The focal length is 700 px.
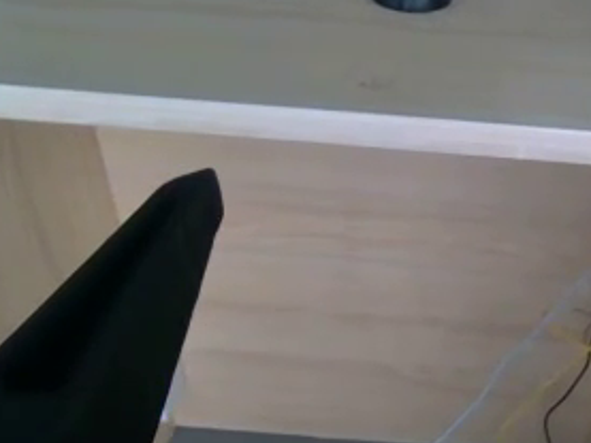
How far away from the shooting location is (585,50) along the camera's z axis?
1.221ft

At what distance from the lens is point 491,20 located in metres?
0.410

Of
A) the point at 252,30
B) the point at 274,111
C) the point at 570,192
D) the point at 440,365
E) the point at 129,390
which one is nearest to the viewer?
the point at 129,390

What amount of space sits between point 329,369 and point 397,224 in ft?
1.050

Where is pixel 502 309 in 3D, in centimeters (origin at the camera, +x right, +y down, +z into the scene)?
(29.5, 12.9, 96.0)

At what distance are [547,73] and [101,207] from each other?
2.388 ft

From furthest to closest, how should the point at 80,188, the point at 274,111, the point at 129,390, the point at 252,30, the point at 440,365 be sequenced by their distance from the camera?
1. the point at 440,365
2. the point at 80,188
3. the point at 252,30
4. the point at 274,111
5. the point at 129,390

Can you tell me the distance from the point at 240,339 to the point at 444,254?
1.222 feet

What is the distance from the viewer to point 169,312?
4.36 inches

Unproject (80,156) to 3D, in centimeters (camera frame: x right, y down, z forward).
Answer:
(-25.5, -7.9, 91.6)

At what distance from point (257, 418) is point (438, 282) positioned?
46.4 centimetres

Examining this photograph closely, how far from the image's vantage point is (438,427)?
1.149m

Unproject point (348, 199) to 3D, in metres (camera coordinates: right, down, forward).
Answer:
(0.071, -0.028, 0.909)

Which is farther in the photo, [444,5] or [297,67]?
[444,5]

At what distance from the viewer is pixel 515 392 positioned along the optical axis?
3.431 feet

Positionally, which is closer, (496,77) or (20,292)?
(496,77)

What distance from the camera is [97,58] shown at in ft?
1.275

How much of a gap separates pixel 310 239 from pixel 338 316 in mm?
149

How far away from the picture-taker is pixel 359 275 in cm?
98.5

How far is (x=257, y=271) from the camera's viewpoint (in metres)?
1.023

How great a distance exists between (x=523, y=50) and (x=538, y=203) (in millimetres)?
503

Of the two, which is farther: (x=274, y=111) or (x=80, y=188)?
(x=80, y=188)

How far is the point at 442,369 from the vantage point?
41.77 inches
